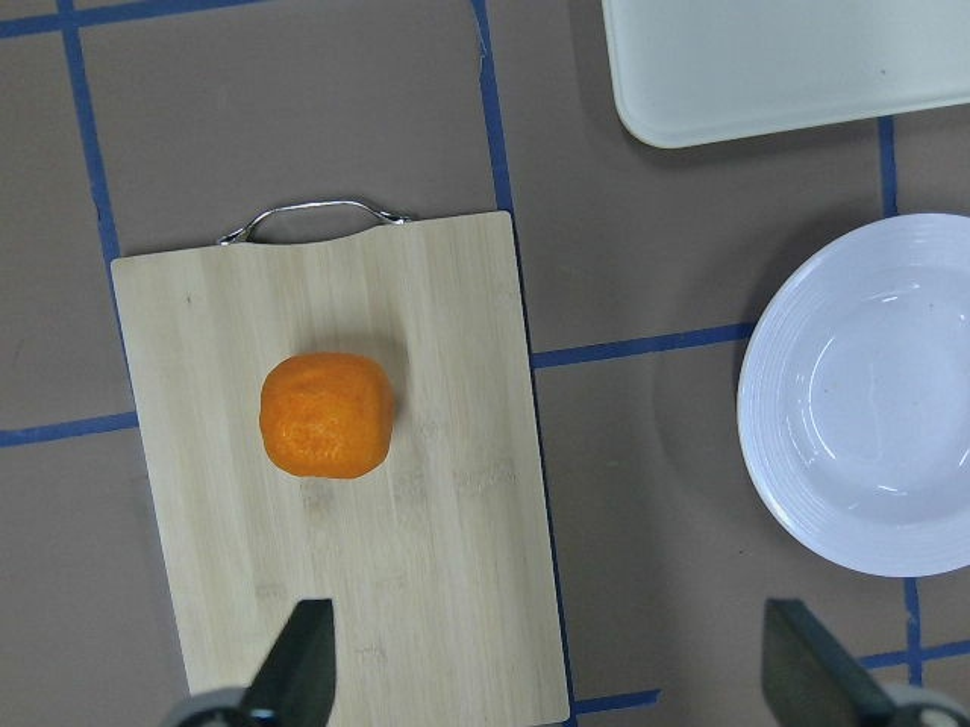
**Question:** How wide is the orange, so I know how far to open the claw? Roughly is fine. Write numbers in words.
**Answer:** three inches

**Question:** Out of the orange and the round white plate @ (854, 393), which one is the farther away?
**Answer:** the round white plate

